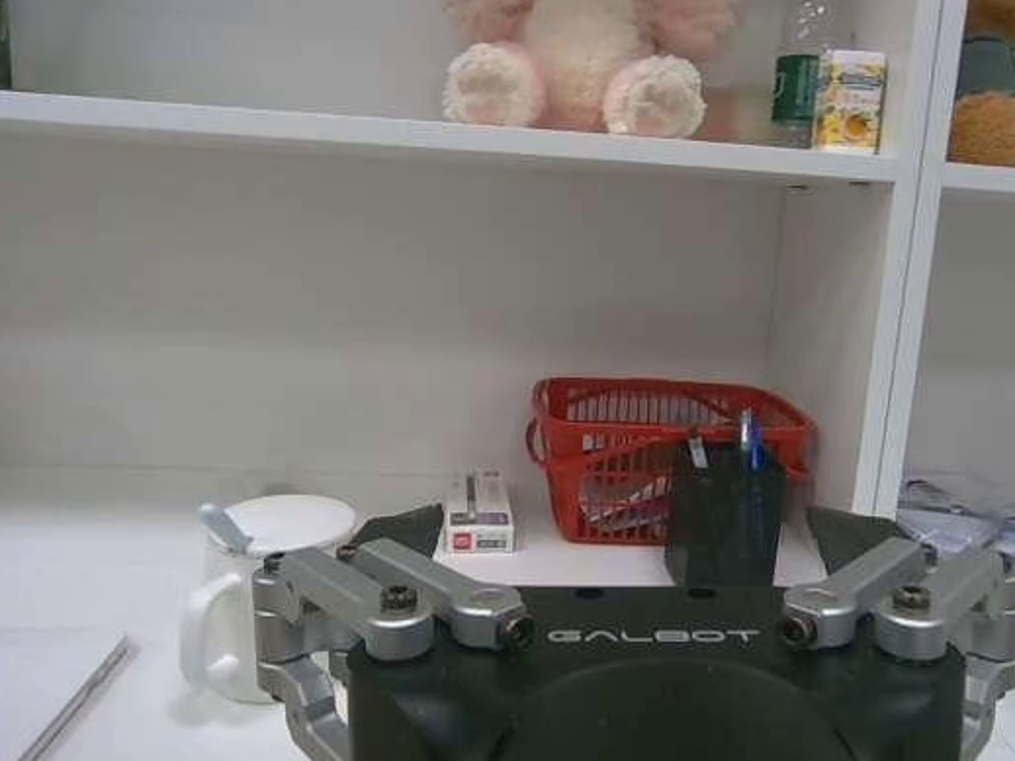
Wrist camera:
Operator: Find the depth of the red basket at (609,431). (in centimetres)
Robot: about 63.5 centimetres
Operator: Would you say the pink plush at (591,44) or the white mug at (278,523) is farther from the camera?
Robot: the pink plush
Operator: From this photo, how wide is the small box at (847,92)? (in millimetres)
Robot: about 49 millimetres
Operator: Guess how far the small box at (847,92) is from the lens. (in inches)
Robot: about 23.0 inches
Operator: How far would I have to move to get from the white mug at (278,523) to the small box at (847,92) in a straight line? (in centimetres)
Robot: about 50.4 centimetres
